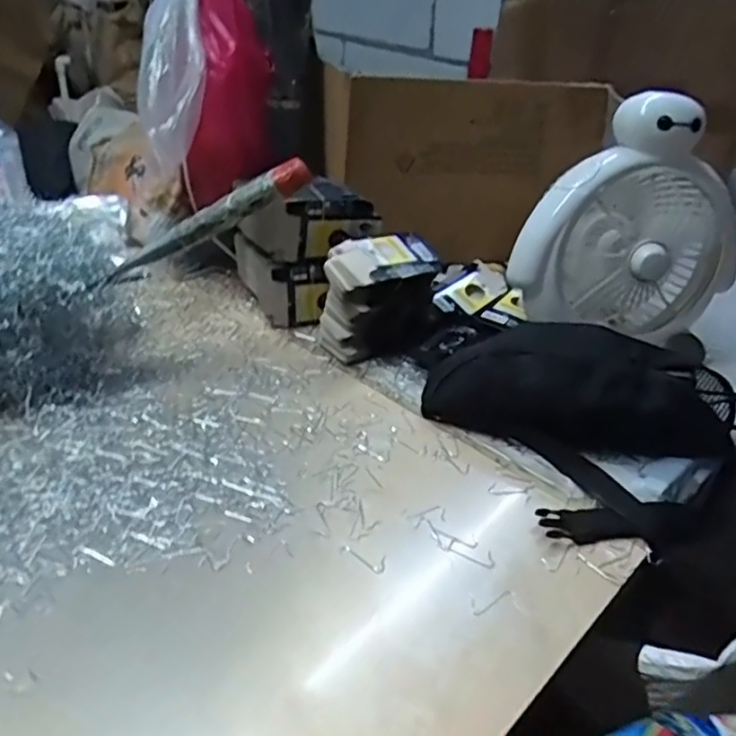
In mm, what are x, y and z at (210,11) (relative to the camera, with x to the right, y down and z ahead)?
(-170, -384, 685)

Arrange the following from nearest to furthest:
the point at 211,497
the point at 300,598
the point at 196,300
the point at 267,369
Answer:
the point at 300,598 → the point at 211,497 → the point at 267,369 → the point at 196,300

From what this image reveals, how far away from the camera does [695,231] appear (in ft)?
2.390

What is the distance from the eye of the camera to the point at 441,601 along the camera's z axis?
44.3 cm

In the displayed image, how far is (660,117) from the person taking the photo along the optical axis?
613mm

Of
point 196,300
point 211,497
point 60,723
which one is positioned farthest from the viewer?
point 196,300

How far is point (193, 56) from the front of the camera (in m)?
0.669

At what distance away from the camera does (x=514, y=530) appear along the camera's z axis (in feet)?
1.643

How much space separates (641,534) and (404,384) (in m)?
0.252

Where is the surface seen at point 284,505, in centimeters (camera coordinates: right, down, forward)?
(-6.6, 11.0, 50.7)

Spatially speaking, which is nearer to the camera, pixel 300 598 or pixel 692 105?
pixel 300 598

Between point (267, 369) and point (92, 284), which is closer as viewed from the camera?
point (92, 284)

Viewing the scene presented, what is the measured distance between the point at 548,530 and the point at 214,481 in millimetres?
271

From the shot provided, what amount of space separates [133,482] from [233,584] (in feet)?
0.440

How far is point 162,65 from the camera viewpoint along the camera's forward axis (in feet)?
2.196

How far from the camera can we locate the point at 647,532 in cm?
51.2

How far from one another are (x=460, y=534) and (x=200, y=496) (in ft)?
0.679

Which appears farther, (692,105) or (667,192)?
(667,192)

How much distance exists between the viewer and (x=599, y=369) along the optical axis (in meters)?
0.573

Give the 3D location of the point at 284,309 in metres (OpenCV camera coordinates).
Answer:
(-0.096, -0.068, 0.734)

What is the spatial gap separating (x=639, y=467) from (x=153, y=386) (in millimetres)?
463

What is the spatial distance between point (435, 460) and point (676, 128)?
0.395m

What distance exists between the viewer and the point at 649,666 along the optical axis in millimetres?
475
